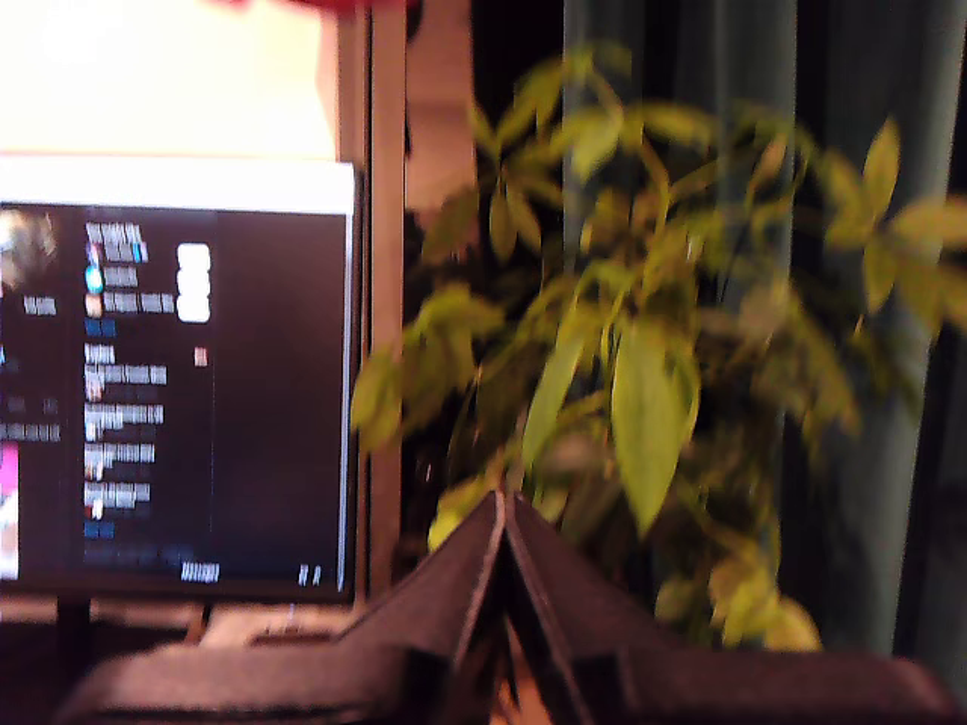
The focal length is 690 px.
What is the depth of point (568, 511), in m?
0.464
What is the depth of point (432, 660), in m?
0.069
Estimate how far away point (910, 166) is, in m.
0.480
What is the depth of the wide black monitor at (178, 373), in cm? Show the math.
Actual size: about 31.8 cm
Edges: (177, 596), (180, 159)
Size in pixels = sqrt((180 - 177)^2 + (596 - 159)^2) = 437 px
Depth = focal length * actual size / size in pixels = 690 * 31.8 / 437 = 50.2 cm
